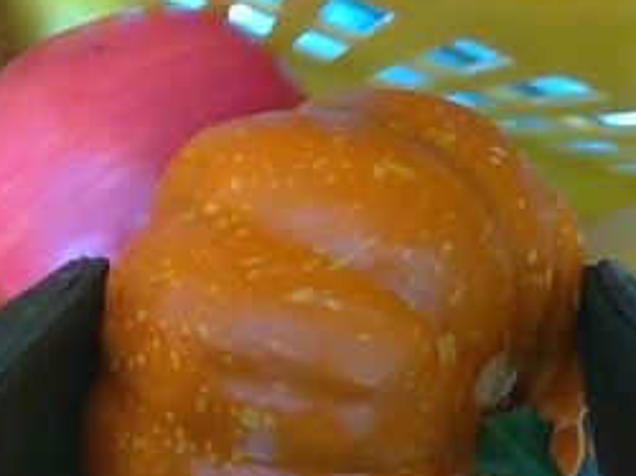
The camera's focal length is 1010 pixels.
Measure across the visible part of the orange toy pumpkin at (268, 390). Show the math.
True size ≈ 6.3 cm
Opposite edges: (97, 390), (581, 390)
Size in pixels = 581 - 97 = 484 px
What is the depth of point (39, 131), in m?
0.170
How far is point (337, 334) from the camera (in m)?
0.104
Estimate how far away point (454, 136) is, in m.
0.129
